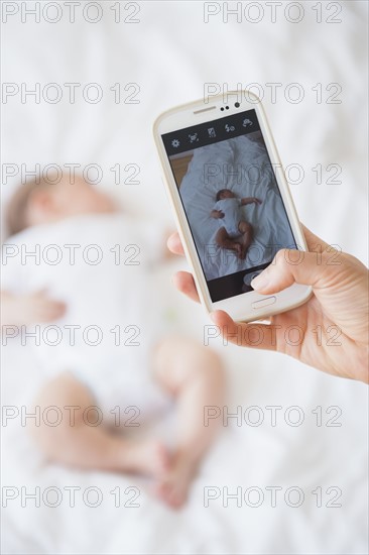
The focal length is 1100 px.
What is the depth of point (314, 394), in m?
0.75
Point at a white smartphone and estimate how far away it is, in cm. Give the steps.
Location: (230, 202)
Edges: (204, 99), (258, 319)
Span in pixels = sqrt((258 - 204)^2 + (319 - 99)^2) = 227 px
Real span ≈ 13.5 cm
Depth = focal length * real span / span in pixels = 1100 * 13.5 / 227 = 65.4 cm
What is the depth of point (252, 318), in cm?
65.9
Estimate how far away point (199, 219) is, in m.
0.65
